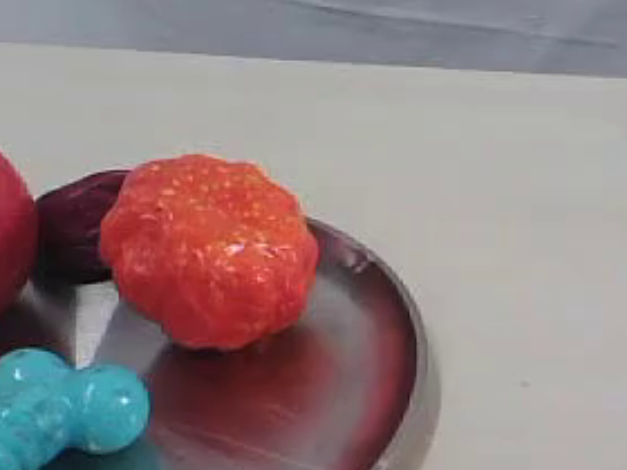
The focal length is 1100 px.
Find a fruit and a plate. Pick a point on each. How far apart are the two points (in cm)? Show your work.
Fruit: at (207, 245), depth: about 40.7 cm
Plate: at (272, 435), depth: about 39.5 cm
Difference in the image plane: about 7.4 cm
Depth difference = 40.7 - 39.5 = 1.2 cm
Straight-line distance = sqrt(difference in the image plane^2 + depth difference^2) = sqrt(7.4^2 + 1.2^2) = 7.5 cm
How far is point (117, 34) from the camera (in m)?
1.100
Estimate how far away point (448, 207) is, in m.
0.540
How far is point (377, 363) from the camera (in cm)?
42.6
